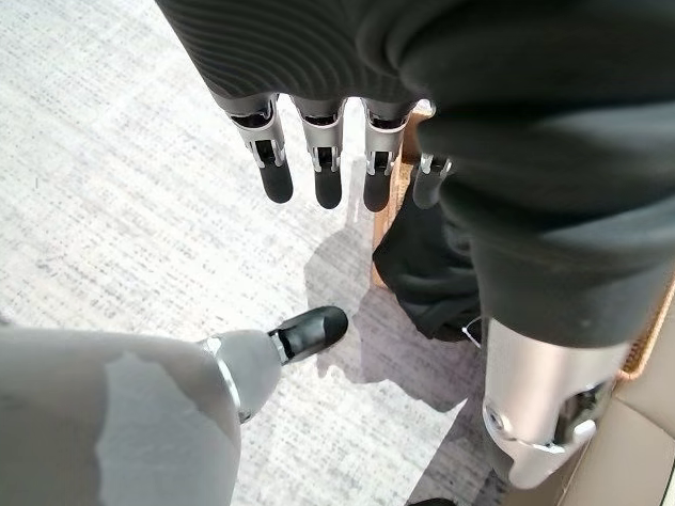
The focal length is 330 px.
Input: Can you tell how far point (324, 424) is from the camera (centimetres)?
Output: 50.2 centimetres
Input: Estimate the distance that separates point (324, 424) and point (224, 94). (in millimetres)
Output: 512 millimetres
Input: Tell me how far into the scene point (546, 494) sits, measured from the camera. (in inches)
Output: 13.3 inches
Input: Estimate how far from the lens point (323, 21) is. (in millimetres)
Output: 63 millimetres
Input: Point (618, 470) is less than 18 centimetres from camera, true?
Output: No
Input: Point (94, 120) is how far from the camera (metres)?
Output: 0.605 metres
